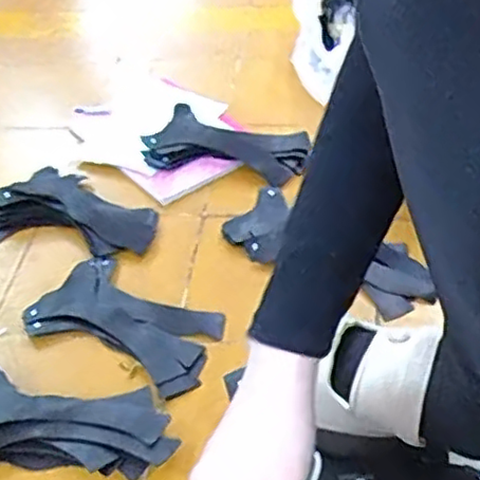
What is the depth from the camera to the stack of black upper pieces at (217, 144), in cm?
88.3
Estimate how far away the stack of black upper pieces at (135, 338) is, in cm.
70.2
